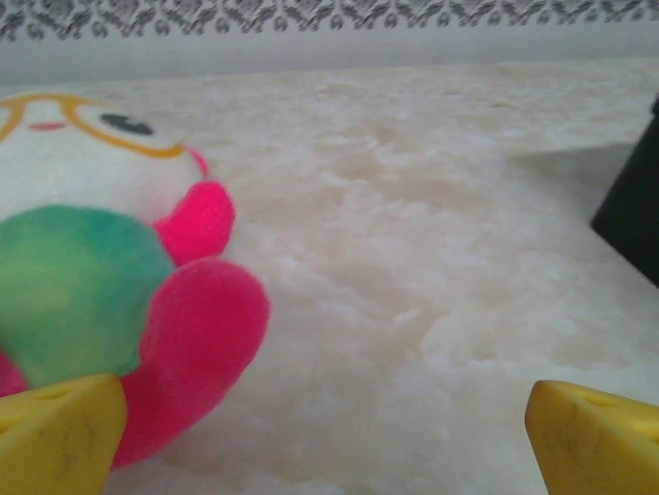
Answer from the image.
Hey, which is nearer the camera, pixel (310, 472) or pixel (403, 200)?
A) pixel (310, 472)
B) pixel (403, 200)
A
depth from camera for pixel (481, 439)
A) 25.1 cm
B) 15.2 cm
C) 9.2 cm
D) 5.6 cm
B
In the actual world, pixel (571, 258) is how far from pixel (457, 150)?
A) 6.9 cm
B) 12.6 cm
B
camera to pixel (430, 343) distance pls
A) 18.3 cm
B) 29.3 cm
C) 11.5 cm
A
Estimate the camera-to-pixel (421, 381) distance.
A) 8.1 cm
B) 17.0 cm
B
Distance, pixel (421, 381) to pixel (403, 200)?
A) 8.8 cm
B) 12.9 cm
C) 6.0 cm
B
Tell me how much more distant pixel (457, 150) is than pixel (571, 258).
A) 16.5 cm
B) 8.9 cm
B
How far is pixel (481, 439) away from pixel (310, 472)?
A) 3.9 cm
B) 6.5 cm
B
